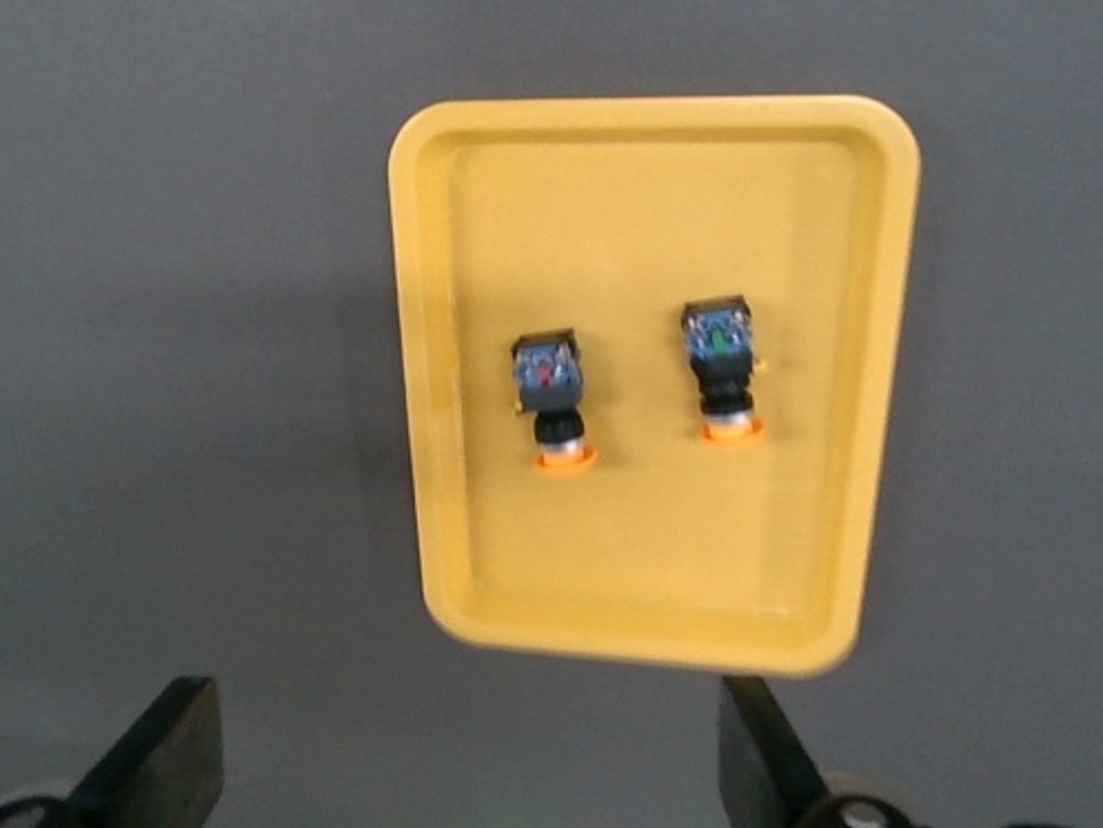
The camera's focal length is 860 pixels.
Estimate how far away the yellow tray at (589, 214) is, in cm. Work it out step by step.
True span ~ 26.4 cm
Opposite edges: (407, 384), (888, 384)
Span in pixels = 888 - 407 = 481 px
Depth = focal length * true span / span in pixels = 860 * 26.4 / 481 = 47.2 cm
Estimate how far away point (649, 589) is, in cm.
55.0
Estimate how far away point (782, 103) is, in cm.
41.3
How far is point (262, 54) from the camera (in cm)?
48.0
